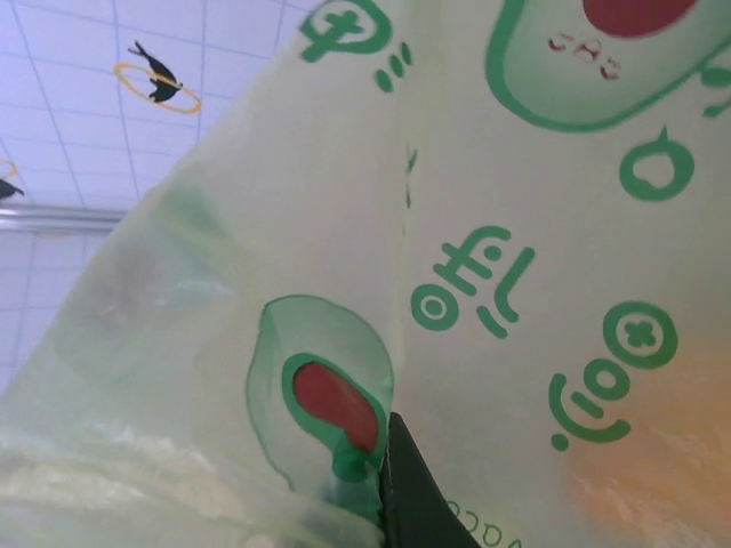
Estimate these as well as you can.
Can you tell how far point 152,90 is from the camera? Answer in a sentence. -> The depth at point 152,90 is 571 millimetres.
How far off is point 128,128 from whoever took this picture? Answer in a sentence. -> Point 128,128 sits 628 millimetres from the camera.
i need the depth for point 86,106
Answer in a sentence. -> Point 86,106 appears at a camera distance of 583 millimetres.
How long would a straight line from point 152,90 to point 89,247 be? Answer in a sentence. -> A straight line from point 152,90 to point 89,247 would be 364 millimetres long.
